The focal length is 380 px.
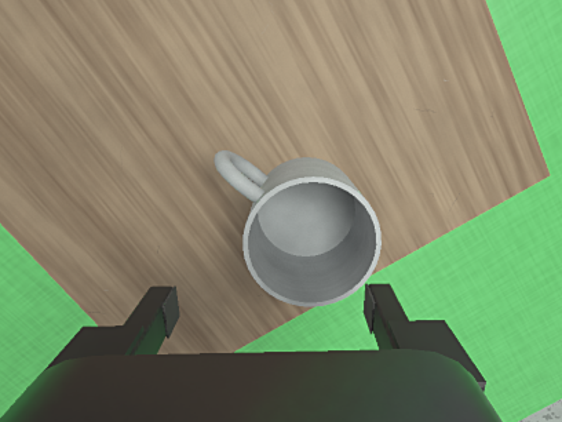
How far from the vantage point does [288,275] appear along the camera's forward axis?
27.0 centimetres

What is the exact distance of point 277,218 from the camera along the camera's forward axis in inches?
11.92

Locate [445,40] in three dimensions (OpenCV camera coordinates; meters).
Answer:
(0.119, -0.119, 0.269)

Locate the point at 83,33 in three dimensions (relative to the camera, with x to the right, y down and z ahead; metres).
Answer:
(-0.131, -0.117, 0.276)

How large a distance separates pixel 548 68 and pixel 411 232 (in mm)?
155

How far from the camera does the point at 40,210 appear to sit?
0.310 m

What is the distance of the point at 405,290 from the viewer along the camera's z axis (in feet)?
1.055

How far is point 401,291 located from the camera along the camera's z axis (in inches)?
12.68

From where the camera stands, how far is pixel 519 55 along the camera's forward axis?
27.0cm

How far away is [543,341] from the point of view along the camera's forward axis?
1.091 ft

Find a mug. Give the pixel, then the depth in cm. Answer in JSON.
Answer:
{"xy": [305, 229], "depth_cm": 30.5}

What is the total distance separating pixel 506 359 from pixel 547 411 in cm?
28.6

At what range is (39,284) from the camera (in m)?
0.328
